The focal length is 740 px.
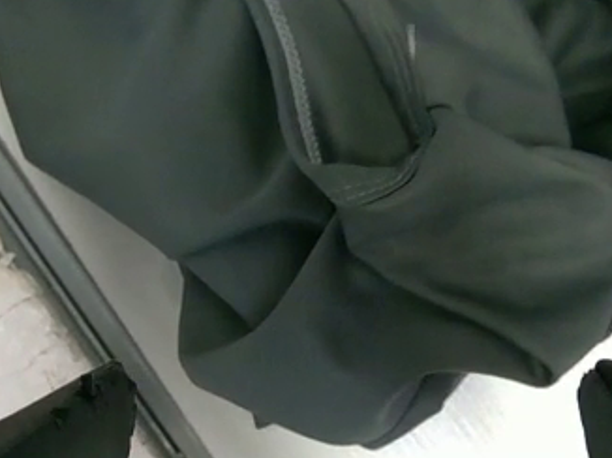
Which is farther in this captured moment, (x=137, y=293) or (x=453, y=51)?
(x=137, y=293)

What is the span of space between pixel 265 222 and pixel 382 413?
0.068 meters

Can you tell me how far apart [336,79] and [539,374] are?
0.106 meters

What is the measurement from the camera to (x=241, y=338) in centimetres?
22.0

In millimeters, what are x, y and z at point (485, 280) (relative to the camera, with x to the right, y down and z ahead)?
(53, 15, 213)

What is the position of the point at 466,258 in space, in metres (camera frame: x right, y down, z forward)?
(0.047, 0.009, 0.211)

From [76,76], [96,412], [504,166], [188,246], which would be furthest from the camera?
[76,76]

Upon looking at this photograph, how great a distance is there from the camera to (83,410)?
0.407 feet

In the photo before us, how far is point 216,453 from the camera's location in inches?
11.65

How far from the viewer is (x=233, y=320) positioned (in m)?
0.240

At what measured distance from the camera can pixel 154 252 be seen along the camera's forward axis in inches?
11.60

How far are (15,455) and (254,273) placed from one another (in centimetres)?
13.7

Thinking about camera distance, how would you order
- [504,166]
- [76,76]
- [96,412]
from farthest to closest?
[76,76] → [504,166] → [96,412]

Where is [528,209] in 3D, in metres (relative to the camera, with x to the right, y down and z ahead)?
(0.064, -0.006, 0.209)

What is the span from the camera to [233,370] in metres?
0.223

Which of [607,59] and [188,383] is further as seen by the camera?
[188,383]

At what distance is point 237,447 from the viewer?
0.967 feet

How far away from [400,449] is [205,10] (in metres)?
0.177

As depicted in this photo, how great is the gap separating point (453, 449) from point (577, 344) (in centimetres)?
8.7

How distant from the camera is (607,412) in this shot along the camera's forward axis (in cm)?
12.8

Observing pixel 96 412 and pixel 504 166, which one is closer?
pixel 96 412

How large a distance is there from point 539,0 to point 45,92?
176 millimetres

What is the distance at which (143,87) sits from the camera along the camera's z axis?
0.835 feet
